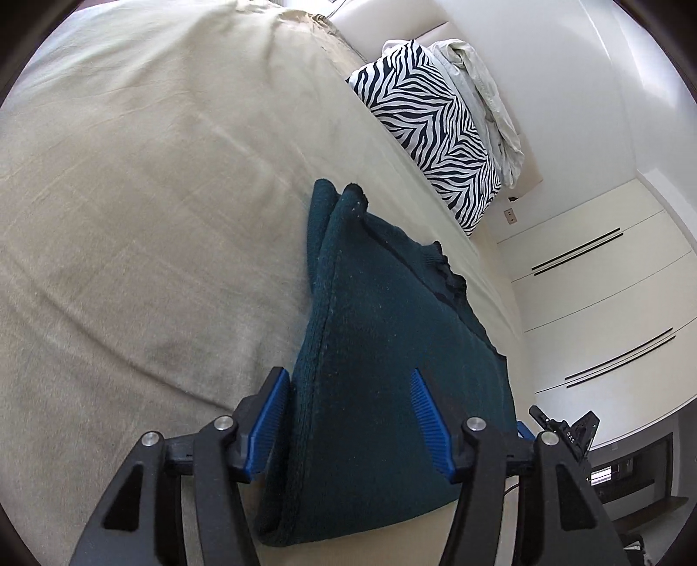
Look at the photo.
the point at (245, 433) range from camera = 3 inches
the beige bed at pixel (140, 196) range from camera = 4 inches
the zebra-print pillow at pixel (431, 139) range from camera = 24 inches
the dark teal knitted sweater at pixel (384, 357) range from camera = 7 inches
